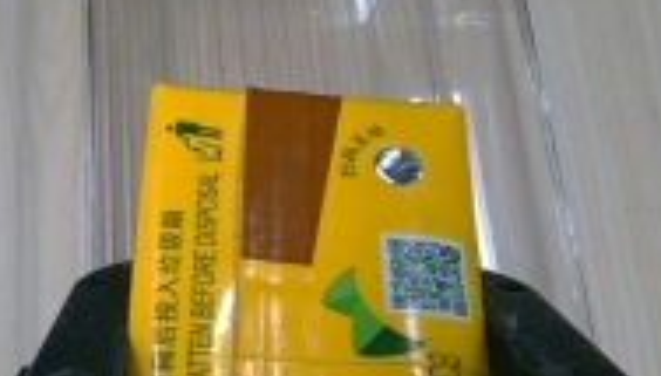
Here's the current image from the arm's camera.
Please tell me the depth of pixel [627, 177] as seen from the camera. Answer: 0.369 m
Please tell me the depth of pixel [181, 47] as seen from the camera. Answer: 0.344 m
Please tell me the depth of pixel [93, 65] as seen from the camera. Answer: 0.332 m
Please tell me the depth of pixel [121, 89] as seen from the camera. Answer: 0.330 m
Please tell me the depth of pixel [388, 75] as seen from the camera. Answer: 0.362 m
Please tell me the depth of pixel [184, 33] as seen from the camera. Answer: 0.348 m
